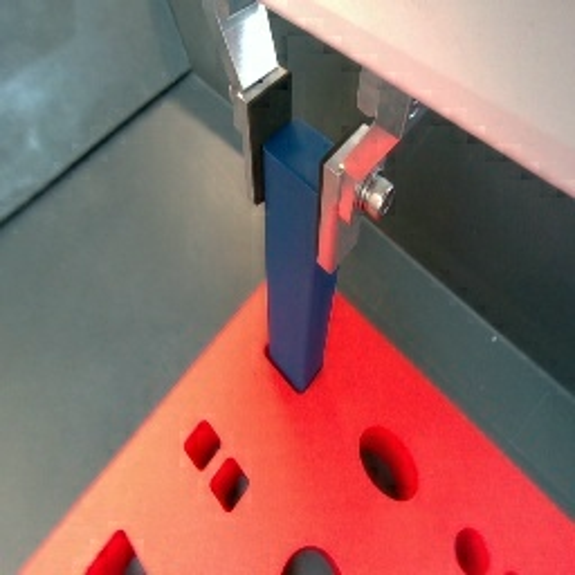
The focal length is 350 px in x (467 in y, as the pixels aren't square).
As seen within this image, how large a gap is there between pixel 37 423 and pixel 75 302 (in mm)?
81

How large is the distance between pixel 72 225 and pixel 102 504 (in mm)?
228

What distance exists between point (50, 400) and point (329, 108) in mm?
301

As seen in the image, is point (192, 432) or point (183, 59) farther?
point (183, 59)

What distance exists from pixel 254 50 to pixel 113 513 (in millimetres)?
197

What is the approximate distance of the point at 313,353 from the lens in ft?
0.67

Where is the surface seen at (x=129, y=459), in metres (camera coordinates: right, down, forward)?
(-0.092, 0.078, 0.210)

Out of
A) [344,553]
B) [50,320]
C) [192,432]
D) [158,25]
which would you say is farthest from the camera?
[158,25]

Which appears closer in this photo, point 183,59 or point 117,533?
point 117,533

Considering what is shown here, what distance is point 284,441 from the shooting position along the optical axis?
0.21m

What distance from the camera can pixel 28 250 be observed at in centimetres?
33.6

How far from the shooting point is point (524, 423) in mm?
260

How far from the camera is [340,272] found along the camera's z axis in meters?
0.32

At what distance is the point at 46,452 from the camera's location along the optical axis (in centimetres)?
26.1

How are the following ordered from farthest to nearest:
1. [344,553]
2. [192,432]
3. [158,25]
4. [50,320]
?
[158,25] > [50,320] > [192,432] > [344,553]

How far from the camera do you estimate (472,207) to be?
0.27 metres

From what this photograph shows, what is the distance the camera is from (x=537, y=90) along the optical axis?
0.198 ft

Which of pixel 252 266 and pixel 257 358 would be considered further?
pixel 252 266

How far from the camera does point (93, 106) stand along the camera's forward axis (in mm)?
385

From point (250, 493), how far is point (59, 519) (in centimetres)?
14.7

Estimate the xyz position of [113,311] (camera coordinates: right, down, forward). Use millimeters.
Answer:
(-148, 16, 307)

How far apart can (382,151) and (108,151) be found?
363 millimetres

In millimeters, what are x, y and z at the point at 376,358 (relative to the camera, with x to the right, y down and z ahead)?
(63, 35, 231)
